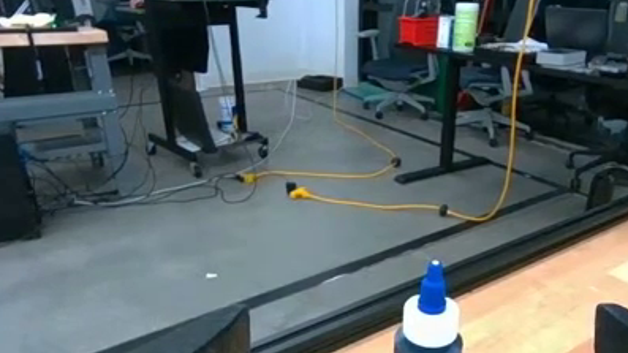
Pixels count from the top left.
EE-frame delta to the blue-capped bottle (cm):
1.3 right, then 7.2 down, then 11.7 forward
